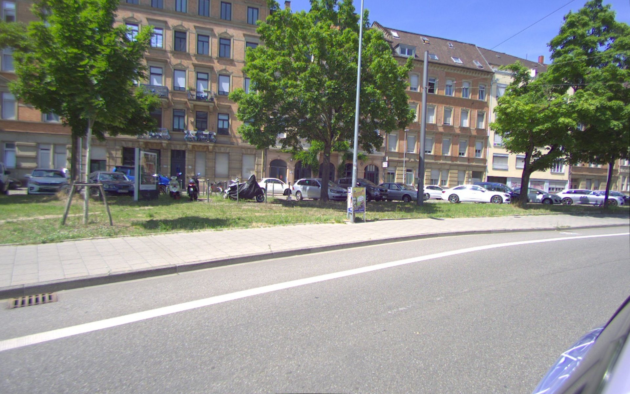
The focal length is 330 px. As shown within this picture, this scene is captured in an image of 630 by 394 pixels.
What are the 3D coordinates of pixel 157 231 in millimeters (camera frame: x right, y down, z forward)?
(-3916, 955, 8323)

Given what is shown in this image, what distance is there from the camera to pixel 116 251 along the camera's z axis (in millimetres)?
6271

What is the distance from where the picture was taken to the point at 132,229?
8.61 meters

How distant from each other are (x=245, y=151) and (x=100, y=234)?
79.5 ft

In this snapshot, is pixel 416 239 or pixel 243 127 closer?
pixel 416 239

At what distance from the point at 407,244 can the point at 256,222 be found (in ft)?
15.7

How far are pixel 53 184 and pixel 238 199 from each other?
9.22m

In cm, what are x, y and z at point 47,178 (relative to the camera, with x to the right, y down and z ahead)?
(-1320, -71, 1630)

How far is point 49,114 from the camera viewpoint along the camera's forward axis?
1529 centimetres

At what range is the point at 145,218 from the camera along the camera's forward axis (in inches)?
406

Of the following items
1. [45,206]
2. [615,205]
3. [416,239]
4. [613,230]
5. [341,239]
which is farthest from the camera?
[615,205]

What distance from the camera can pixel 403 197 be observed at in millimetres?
22007

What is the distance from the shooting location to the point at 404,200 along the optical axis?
21.0m

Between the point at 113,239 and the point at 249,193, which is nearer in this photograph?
the point at 113,239

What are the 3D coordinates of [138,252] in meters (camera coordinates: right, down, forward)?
(-3.37, 1.11, 6.38)

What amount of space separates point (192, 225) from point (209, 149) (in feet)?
74.2

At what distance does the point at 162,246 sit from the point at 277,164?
25945mm

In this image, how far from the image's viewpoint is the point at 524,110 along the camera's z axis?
19.6 meters

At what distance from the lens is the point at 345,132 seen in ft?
68.7

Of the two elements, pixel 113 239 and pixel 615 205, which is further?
pixel 615 205

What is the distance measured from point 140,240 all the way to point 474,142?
130ft

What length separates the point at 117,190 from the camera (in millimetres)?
16546

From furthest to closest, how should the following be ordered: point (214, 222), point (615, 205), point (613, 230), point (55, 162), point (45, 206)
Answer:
point (55, 162) > point (615, 205) > point (613, 230) > point (45, 206) > point (214, 222)
